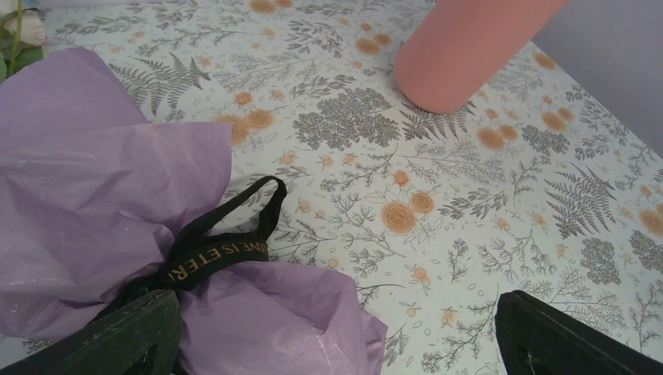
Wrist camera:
Relative to the camera, the surface at (69,332) sits at a depth of 9 in.
From the camera's viewpoint, the farther of the surface at (122,89) and the surface at (75,113) is the surface at (122,89).
The surface at (386,305) sits 13 in from the camera.
Straight-line distance, the surface at (75,113) to the surface at (386,305): 12 in.
Looking through the camera, the surface at (46,80) is about 10 in away.
From where the picture was taken, the surface at (307,312) is about 10 in away.
From the viewpoint of this photo, the surface at (335,314) is 10 in away.
